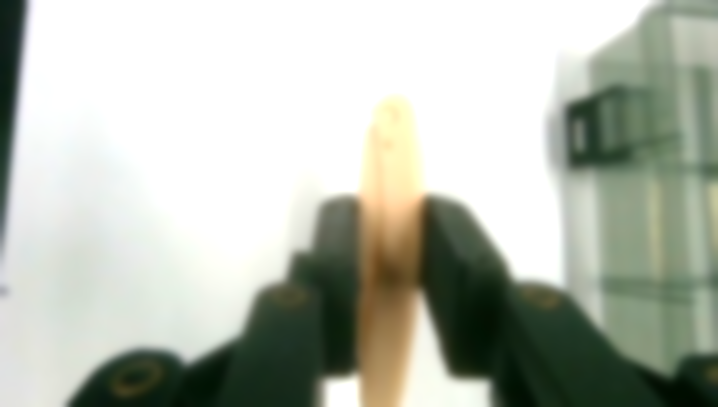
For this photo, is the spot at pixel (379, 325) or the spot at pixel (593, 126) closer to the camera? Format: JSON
{"answer": "spot at pixel (379, 325)"}
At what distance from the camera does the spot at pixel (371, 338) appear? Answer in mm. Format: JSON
{"answer_mm": 90}
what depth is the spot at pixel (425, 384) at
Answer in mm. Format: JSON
{"answer_mm": 158}
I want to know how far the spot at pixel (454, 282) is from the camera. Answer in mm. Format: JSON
{"answer_mm": 73}
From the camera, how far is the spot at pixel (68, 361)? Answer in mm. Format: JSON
{"answer_mm": 142}
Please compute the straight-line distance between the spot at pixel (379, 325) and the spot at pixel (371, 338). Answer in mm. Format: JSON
{"answer_mm": 3}
